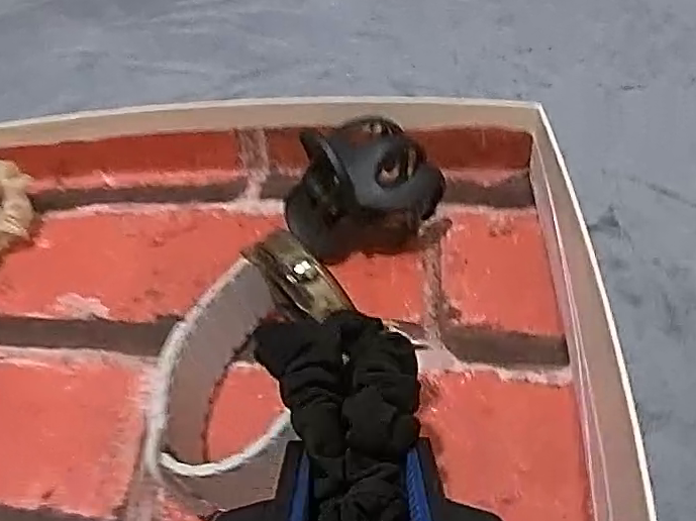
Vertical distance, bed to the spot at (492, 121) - 0.03 metres.
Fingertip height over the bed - 0.03 metres.
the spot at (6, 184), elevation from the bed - 0.02 metres.
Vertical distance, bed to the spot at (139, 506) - 0.00 metres.
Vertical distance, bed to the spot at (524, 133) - 0.02 metres.
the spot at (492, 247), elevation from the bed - 0.00 metres.
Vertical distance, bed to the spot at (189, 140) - 0.02 metres.
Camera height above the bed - 0.15 metres.
